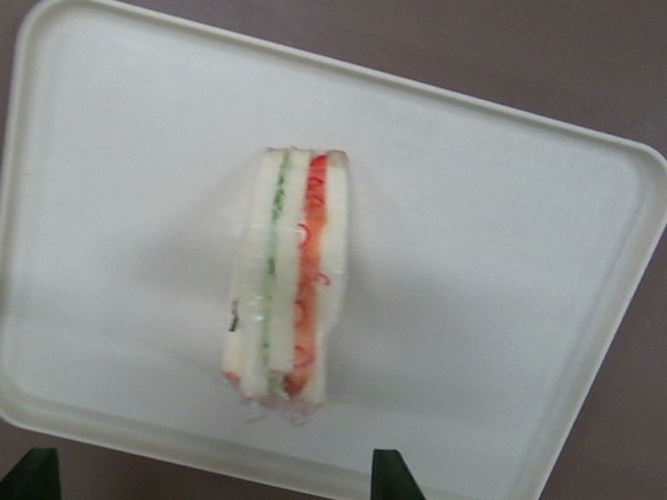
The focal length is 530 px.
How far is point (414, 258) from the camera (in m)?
0.320
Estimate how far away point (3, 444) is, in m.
0.362
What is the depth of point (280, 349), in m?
0.247
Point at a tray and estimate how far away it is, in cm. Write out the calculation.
Position in the image: (506, 226)
Endpoints: (0, 196), (603, 355)
Apparent size = √((603 - 0)² + (355 - 196)²) = 624 px
Real size ≈ 38.6 cm
Depth = focal length × real size / apparent size = 530 × 38.6 / 624 = 32.8 cm
